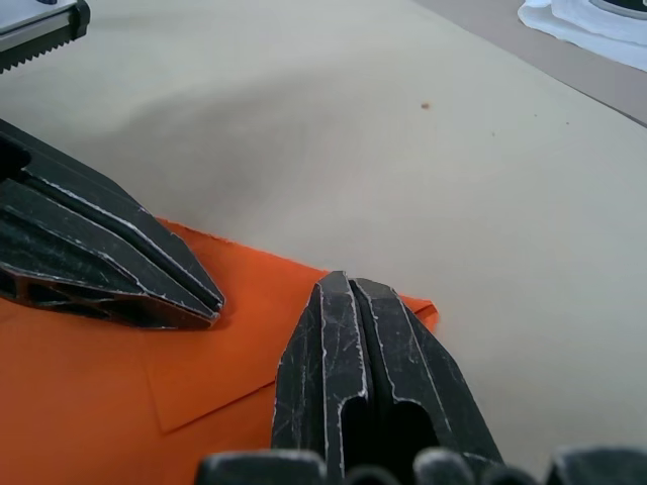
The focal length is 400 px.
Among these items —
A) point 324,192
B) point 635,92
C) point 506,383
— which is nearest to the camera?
point 506,383

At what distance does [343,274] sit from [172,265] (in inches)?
1.66

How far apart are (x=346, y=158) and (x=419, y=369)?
0.092m

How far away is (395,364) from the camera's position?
2.51 inches

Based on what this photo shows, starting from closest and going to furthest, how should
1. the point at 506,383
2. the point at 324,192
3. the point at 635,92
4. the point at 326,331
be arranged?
the point at 326,331 < the point at 506,383 < the point at 324,192 < the point at 635,92

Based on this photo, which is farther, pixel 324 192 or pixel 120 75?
pixel 120 75

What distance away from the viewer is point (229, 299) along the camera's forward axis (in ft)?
0.355

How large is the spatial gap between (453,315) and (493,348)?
13 millimetres

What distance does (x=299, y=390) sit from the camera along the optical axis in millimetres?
62

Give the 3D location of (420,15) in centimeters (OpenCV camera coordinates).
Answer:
(4.8, -11.3, 19.7)

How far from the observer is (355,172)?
13.7cm

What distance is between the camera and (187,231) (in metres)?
0.121

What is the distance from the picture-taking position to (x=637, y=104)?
0.524 feet

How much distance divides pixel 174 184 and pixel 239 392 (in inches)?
2.91

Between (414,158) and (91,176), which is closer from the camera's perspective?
(91,176)

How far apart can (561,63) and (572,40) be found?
0.064 ft

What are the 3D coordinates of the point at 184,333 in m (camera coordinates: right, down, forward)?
(-0.036, 0.025, 0.103)

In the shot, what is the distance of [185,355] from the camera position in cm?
9.9

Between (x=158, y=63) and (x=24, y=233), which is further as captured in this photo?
(x=158, y=63)

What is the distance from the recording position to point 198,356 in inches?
3.90

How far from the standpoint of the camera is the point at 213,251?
4.61 inches

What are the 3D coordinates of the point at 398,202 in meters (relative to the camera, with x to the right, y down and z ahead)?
(0.024, -0.012, 0.130)
